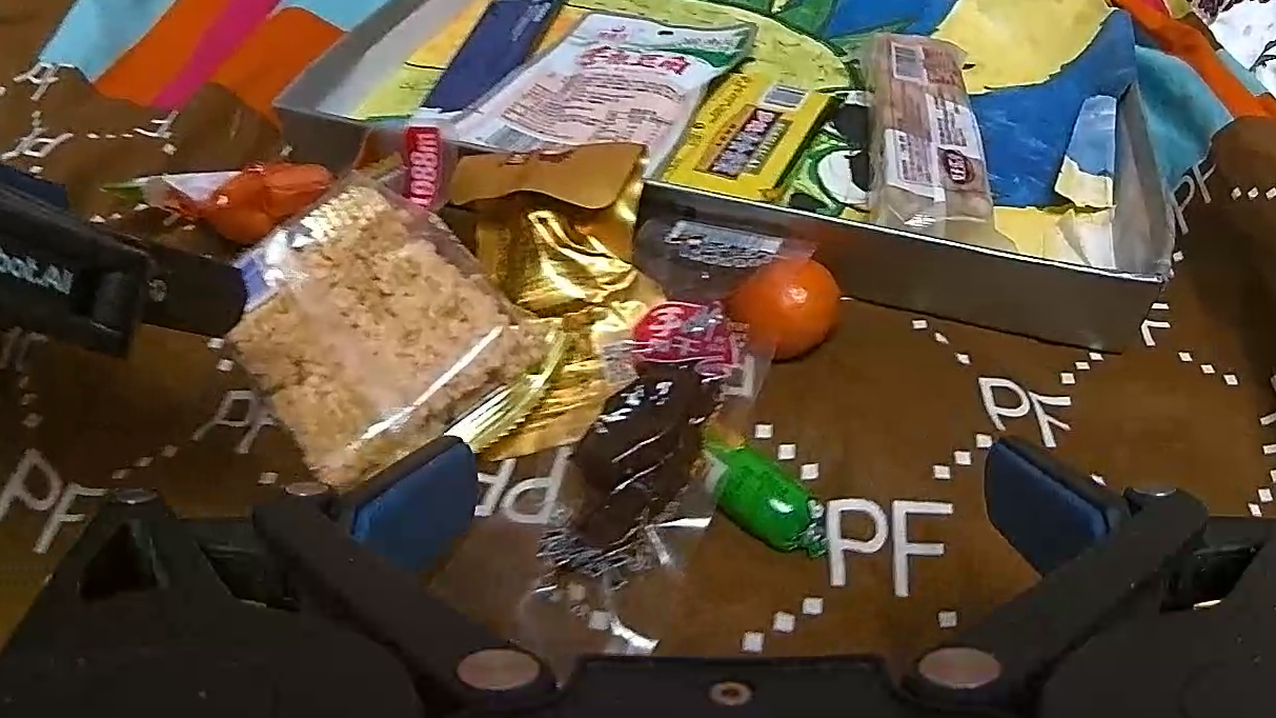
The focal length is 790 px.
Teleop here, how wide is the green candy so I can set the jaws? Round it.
around 0.02 m
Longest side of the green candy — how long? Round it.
around 0.04 m
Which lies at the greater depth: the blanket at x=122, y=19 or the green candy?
the blanket
